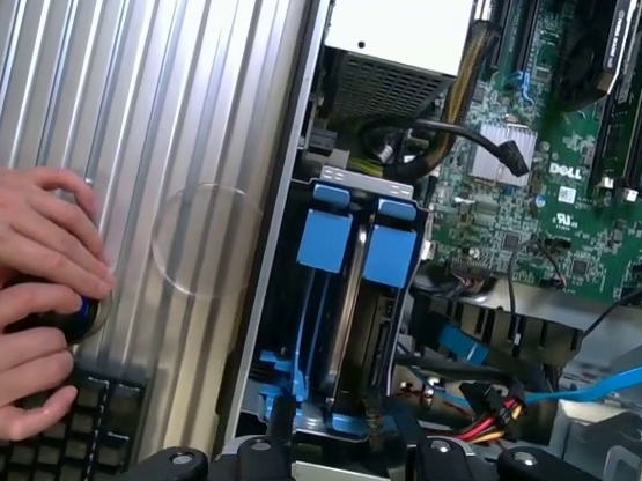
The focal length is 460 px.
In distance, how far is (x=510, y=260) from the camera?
0.34 metres

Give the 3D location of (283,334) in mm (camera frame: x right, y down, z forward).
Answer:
(-21, 52, 253)

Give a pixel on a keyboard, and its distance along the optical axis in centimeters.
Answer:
(50, 441), 33.2 centimeters

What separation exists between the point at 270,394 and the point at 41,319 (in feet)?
0.64

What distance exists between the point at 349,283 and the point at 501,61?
9.85 inches

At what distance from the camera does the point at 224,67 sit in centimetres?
37.4

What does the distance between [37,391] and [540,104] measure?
1.392 ft

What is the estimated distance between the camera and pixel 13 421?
278mm

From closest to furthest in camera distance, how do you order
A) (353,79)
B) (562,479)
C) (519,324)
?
(562,479), (353,79), (519,324)

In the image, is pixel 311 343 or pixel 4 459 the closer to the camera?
pixel 311 343

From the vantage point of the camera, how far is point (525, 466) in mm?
93

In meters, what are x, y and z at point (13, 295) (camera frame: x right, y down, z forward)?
(-0.202, 0.036, 0.289)

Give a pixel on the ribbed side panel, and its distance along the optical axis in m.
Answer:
[167, 128], 0.371 m

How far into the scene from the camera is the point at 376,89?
24.4 centimetres

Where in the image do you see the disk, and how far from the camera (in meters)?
(324, 238), 0.215 meters

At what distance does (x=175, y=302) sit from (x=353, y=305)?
0.669 ft

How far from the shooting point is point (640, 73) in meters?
0.34

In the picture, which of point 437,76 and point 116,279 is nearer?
point 437,76

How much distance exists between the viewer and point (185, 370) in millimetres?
374

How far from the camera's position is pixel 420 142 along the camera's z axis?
0.35m
